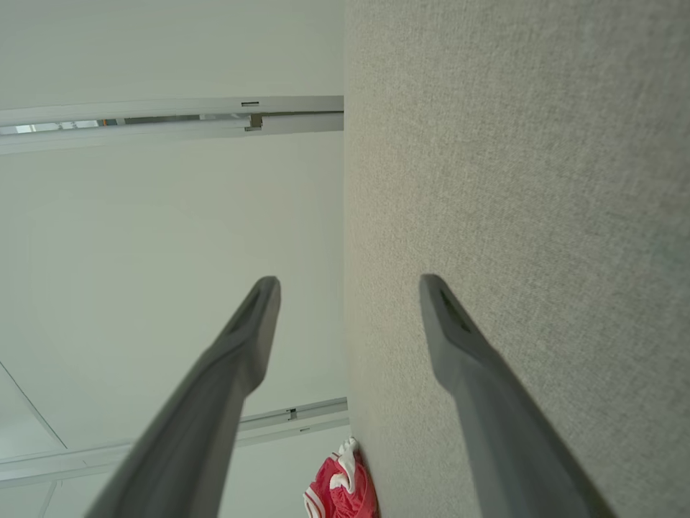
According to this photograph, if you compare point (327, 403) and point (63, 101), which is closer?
point (63, 101)

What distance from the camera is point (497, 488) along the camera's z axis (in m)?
0.059

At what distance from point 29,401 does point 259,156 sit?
1000mm

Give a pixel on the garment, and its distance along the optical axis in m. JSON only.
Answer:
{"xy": [341, 489], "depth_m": 0.529}

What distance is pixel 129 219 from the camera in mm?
805

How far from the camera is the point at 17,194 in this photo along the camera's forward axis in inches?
28.22

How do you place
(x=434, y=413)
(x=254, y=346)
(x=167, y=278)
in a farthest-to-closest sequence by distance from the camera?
(x=167, y=278) > (x=434, y=413) > (x=254, y=346)

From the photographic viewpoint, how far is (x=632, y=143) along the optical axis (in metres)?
0.107

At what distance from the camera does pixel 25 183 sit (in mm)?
710

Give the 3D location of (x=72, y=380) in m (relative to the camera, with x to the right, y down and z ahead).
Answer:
(-0.795, 0.357, 0.997)

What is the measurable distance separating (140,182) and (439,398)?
2.564ft

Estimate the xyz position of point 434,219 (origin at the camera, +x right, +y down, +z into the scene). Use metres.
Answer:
(0.055, -0.024, 0.219)

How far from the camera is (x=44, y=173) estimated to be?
71.1 cm

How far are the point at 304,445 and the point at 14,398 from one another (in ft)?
2.754

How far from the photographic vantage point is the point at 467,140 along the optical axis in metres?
0.179

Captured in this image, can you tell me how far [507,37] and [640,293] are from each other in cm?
11.0

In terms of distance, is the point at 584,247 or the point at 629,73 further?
the point at 584,247

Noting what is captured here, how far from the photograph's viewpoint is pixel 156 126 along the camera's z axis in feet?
2.356
